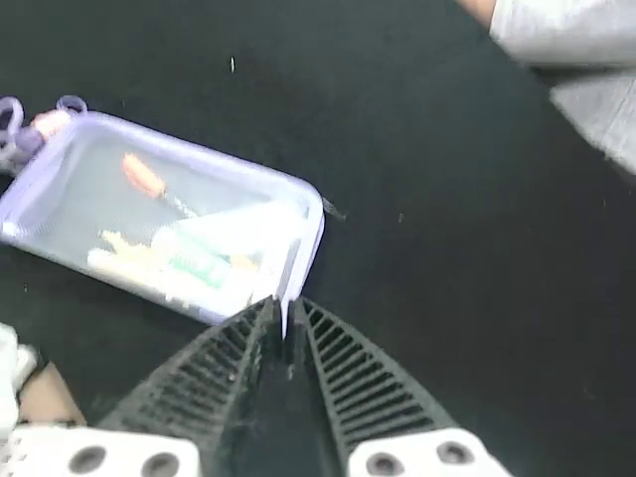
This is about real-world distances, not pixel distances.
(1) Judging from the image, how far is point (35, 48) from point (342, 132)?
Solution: approx 28.8 cm
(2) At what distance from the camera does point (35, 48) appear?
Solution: Depth: 40.9 cm.
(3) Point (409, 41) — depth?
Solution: Maybe 45.9 cm.
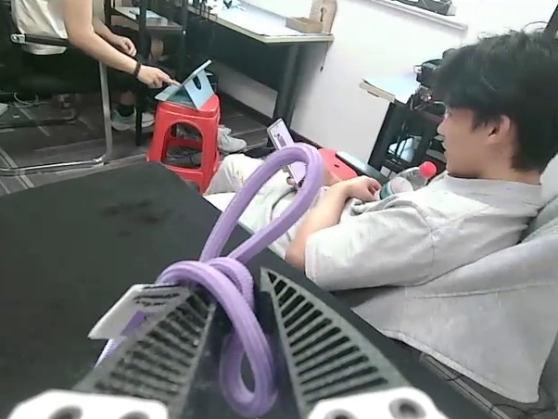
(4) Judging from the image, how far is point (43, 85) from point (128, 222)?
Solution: approx 159.3 cm
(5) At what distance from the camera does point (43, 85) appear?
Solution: Depth: 189.6 cm.
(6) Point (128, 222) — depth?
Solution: Maybe 66.6 cm.
